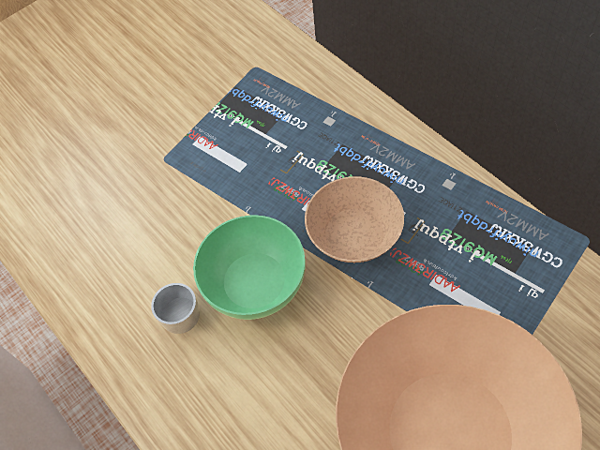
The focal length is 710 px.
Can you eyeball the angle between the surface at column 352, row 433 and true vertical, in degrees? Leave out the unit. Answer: 40
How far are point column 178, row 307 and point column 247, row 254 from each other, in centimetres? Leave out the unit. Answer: 10.4
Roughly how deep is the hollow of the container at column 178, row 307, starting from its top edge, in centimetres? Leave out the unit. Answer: 3.0
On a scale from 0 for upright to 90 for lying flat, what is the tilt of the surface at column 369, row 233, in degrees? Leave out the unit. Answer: 90
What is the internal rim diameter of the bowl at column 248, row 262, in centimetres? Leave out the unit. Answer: 12.3
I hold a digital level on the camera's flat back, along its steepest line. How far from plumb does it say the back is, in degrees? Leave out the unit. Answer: 59
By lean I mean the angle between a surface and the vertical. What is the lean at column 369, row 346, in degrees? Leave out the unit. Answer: 29
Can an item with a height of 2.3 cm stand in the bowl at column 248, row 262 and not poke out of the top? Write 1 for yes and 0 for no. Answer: 1
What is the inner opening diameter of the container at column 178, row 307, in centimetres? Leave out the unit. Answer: 4.6
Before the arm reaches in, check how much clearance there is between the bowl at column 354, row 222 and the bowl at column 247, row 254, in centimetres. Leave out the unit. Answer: 1.2
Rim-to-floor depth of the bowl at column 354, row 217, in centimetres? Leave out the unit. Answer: 3.6
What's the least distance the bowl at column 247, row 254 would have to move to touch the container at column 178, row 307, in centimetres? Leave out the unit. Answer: 0.7
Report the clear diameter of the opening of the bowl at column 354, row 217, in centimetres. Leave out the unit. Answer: 11.2
